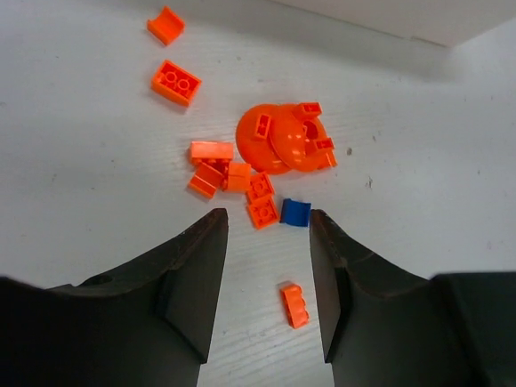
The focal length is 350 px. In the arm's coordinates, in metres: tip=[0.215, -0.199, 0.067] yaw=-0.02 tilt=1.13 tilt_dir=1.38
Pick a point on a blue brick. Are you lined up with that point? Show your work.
Blue brick: at (295, 213)
Where the gripper would land, going straight down: (240, 227)
Gap right in the image ≈ 0.034 m
Gap up in the image ≈ 0.009 m
Image right, in the arm's axes = (cos(yaw), sin(yaw)) = (cos(-0.02), sin(-0.02)) = (1.000, -0.020)
Image up, in the arm's axes = (-sin(yaw), cos(yaw)) = (0.020, 1.000)
Move = gap right × image right + gap up × image up = 0.034 × (1.000, -0.020) + 0.009 × (0.020, 1.000) = (0.034, 0.008) m
New position = tip + move = (0.215, -0.199) + (0.034, 0.008) = (0.249, -0.191) m
Length of the move = √(0.034² + 0.008²) = 0.035 m
Lined up (within 0.02 m)? 0.035 ≥ 0.02, so no
